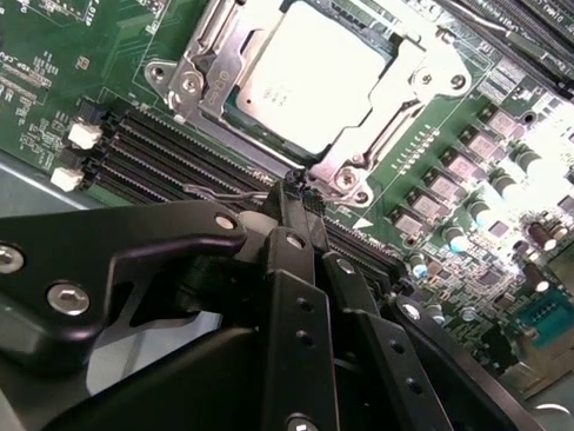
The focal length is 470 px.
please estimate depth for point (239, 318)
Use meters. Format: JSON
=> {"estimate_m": 0.107}
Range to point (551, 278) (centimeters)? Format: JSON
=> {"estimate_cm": 21.7}
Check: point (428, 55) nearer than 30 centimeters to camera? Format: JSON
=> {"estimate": true}
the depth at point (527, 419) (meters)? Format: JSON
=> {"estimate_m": 0.095}
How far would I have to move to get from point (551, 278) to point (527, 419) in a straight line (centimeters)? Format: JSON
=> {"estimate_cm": 14.1}
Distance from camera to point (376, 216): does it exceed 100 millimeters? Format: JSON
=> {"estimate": true}
